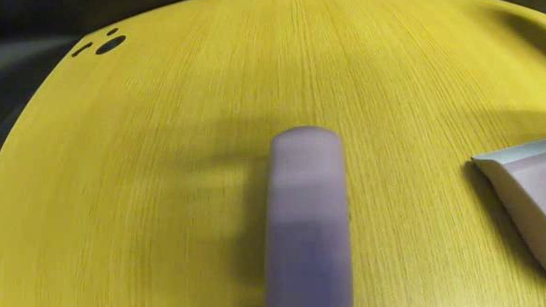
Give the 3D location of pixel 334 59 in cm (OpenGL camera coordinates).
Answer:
(5.3, 10.0, -25.8)

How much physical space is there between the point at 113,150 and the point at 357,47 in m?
0.245

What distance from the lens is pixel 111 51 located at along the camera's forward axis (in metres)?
0.378

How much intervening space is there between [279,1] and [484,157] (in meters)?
0.343

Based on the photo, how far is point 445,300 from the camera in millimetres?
123

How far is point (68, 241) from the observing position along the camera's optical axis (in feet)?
0.618

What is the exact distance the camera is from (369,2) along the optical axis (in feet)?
1.114

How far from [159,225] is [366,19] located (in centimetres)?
31.9

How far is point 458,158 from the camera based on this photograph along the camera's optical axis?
0.176 m

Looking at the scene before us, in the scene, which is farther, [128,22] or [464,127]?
[128,22]

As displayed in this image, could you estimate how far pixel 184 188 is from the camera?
0.643 ft

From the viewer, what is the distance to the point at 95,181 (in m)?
0.219

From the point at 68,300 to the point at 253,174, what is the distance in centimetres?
17.8

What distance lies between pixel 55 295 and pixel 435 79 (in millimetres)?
375

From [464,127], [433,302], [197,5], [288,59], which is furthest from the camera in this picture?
[197,5]

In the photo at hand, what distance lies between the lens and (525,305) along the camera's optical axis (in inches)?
4.19

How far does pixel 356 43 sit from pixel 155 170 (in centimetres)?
22.6

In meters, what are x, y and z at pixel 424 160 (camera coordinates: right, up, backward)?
(0.099, -0.002, -0.179)

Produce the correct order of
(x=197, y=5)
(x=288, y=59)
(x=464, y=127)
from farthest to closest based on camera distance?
(x=197, y=5) → (x=288, y=59) → (x=464, y=127)

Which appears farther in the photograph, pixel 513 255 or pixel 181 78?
pixel 181 78

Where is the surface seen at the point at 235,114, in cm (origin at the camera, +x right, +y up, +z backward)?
(-2.9, 3.5, -23.1)

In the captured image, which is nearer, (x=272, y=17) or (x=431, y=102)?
(x=431, y=102)

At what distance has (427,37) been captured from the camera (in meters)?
0.273
